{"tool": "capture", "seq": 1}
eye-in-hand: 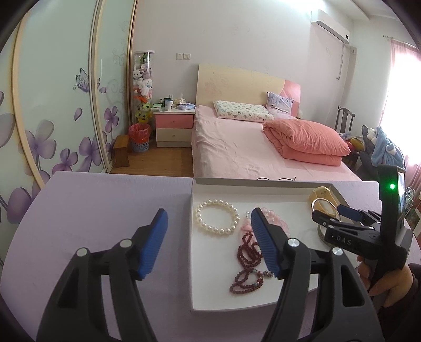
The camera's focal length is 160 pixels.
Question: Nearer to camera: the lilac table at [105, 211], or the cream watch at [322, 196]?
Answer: From the camera's viewpoint, the closer of the lilac table at [105, 211] and the cream watch at [322, 196] is the lilac table.

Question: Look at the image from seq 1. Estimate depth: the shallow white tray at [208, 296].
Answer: Measured from the camera, the shallow white tray at [208, 296] is 0.145 metres away.

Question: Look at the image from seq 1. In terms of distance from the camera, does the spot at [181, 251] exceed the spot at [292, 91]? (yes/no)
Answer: No.

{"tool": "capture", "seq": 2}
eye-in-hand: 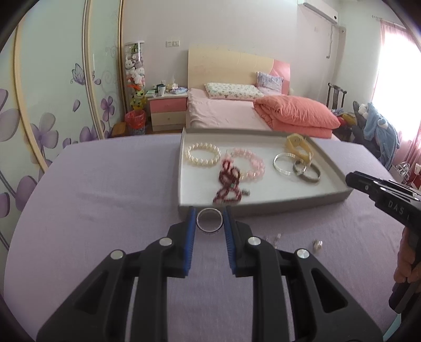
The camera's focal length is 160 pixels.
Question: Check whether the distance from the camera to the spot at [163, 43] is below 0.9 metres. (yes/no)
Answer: No.

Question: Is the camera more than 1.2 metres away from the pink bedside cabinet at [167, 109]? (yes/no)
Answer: Yes.

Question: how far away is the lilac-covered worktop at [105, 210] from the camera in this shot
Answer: In camera coordinates, the lilac-covered worktop at [105, 210] has a depth of 0.204 metres.

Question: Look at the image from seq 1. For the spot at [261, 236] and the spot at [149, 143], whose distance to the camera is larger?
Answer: Between the spot at [261, 236] and the spot at [149, 143], the one lying at greater depth is the spot at [149, 143].

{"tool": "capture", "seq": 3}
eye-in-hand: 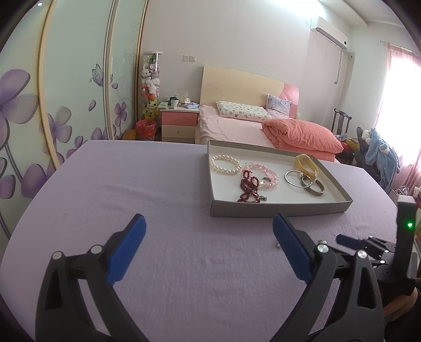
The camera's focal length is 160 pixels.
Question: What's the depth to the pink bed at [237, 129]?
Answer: From the lens, the pink bed at [237, 129] is about 1.478 metres away.

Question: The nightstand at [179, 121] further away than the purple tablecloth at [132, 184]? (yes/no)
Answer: Yes.

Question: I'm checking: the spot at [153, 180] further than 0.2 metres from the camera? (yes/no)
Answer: Yes.

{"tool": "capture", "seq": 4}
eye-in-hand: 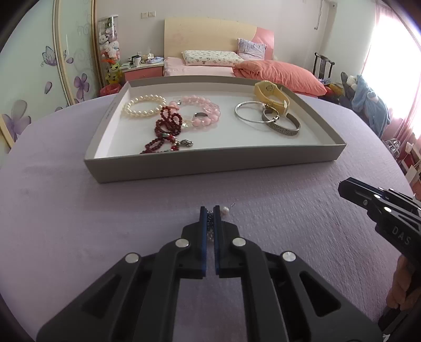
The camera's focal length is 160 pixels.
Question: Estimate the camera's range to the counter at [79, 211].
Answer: The range from the camera to the counter at [79, 211] is 0.116 metres.

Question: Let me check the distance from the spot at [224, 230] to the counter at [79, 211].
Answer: As the crow flies, the spot at [224, 230] to the counter at [79, 211] is 0.139 metres.

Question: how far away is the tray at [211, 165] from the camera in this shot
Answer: The estimated depth of the tray at [211, 165] from the camera is 0.148 metres.

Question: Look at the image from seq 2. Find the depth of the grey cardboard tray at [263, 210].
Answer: The grey cardboard tray at [263, 210] is at a depth of 0.208 metres.

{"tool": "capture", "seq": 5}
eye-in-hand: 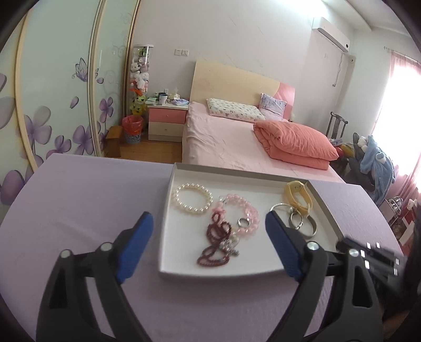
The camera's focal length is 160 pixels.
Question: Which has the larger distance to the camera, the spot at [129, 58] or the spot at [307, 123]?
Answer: In terms of distance to the camera, between the spot at [129, 58] and the spot at [307, 123] the larger belongs to the spot at [307, 123].

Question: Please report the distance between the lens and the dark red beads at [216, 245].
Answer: The dark red beads at [216, 245] have a depth from the camera of 0.213 metres.

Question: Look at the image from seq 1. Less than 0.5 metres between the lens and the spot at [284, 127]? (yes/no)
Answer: No.

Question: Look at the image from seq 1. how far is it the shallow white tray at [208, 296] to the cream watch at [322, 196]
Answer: Taking depth into account, the shallow white tray at [208, 296] and the cream watch at [322, 196] are 0.294 metres apart.

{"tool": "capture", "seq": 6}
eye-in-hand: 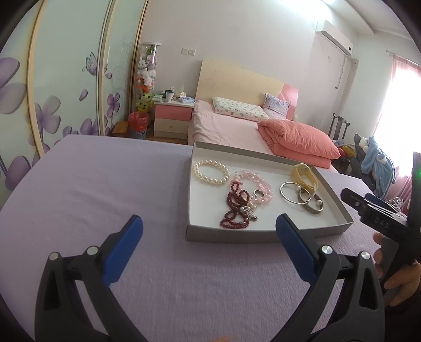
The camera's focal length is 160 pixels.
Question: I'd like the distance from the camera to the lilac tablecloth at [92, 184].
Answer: Relative to the camera, the lilac tablecloth at [92, 184] sits at a depth of 0.217 metres.

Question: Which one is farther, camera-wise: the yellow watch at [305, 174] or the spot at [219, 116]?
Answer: In this photo, of the yellow watch at [305, 174] and the spot at [219, 116], the more distant one is the spot at [219, 116].

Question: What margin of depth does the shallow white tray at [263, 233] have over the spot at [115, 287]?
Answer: With the spot at [115, 287] set to zero depth, the shallow white tray at [263, 233] sits at 0.067 metres.

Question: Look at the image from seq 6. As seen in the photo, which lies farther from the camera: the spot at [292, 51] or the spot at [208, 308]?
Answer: Depth comparison of the spot at [292, 51] and the spot at [208, 308]: the farther is the spot at [292, 51].

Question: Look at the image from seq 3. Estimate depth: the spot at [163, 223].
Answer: The distance between the lens and the spot at [163, 223] is 0.215 metres.

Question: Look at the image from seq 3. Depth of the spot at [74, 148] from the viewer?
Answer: The range from the camera to the spot at [74, 148] is 0.800 metres.

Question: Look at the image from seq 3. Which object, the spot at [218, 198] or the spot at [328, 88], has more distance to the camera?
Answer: Of the pair the spot at [218, 198] and the spot at [328, 88], the one farther out is the spot at [328, 88].

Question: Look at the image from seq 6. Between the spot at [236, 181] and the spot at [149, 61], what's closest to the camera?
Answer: In the comparison between the spot at [236, 181] and the spot at [149, 61], the closer to the camera is the spot at [236, 181].

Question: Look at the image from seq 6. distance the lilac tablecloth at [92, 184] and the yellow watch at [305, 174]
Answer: The 3D distance between the lilac tablecloth at [92, 184] and the yellow watch at [305, 174] comes to 0.461 metres.

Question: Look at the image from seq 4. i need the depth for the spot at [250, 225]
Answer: The spot at [250, 225] appears at a camera distance of 0.129 metres.

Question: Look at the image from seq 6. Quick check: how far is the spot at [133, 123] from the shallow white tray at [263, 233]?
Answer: distance from the spot at [133, 123] to the shallow white tray at [263, 233] is roughly 1.821 metres

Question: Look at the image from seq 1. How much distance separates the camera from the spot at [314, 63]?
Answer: The scene depth at the spot at [314, 63] is 1.663 metres.

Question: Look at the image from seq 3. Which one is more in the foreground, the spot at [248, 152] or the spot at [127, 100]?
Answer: Looking at the spot at [248, 152] and the spot at [127, 100], what sits nearer the lens is the spot at [248, 152].

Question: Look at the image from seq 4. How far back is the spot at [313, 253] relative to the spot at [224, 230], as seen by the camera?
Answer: From the camera, the spot at [313, 253] is more distant than the spot at [224, 230] by 0.025 metres.

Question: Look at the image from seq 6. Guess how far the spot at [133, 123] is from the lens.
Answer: Judging by eye, the spot at [133, 123] is 1.620 metres from the camera.

